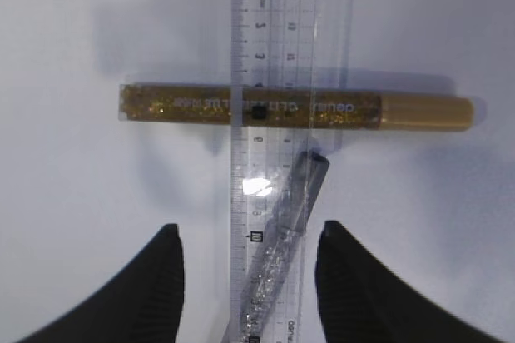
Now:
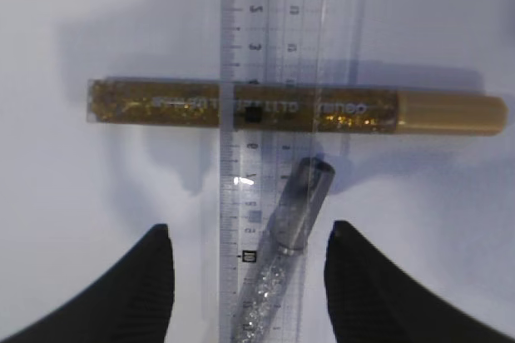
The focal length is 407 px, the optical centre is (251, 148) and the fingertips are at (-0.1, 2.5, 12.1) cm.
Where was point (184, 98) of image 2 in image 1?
[201, 99]
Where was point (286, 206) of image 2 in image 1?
[288, 192]
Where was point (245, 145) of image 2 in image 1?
[252, 138]
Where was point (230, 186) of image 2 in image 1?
[239, 174]
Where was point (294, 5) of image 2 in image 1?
[292, 22]
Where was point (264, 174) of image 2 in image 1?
[268, 164]
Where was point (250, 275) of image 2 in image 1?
[258, 253]
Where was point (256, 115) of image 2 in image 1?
[261, 113]
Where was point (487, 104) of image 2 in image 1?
[457, 104]
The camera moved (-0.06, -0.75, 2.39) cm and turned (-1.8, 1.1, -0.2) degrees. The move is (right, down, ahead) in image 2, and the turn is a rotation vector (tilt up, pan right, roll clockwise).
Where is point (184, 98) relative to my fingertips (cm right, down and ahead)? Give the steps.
Same point in image 1: (201, 99)
Lens distortion: small, but the point shifts too little to triangulate reliably
Depth by eye ~ 12.8 cm
Right of the camera = (x - centre x) * depth / focal length = (184 - 251) * 12.8 / 407 = -2.1 cm
Down from the camera = (y - centre y) * depth / focal length = (98 - 148) * 12.8 / 407 = -1.6 cm
From the fingertips = (right, down, depth) - fingertips = (-2.1, -1.6, 12.8) - (-0.1, 2.5, 12.1) = (-2.0, -4.1, 0.7) cm
If I closed now, would that point be between the fingertips? no
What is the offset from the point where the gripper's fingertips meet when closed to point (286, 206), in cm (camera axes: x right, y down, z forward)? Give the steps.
Same point in image 1: (288, 192)
Lens distortion: small
With the camera's turn undone = (288, 192) rotated by (1.8, -1.1, 0.2) degrees = (280, 179)
Shift in y = 179 - 206 = -27 px
Pixels from centre = 179 - 148 = 31 px
Depth = (focal length * move down - pixels from centre * move ahead) / shift = (407 * (-0.75) - 31 * 2.39) / (-27) = (-305.25 - 74.09) / (-27) = -379.34 / (-27) = 14.0 cm
Right of the camera = (x - centre x) * depth / focal length = (286 - 251) * 14.0 / 407 = 1.2 cm
Down from the camera = (y - centre y) * depth / focal length = (206 - 148) * 14.0 / 407 = 2.0 cm
From the fingertips = (right, down, depth) - fingertips = (1.2, 2.0, 14.0) - (-0.1, 2.5, 12.1) = (1.3, -0.5, 1.9) cm
If I closed now, would that point be between the fingertips? no
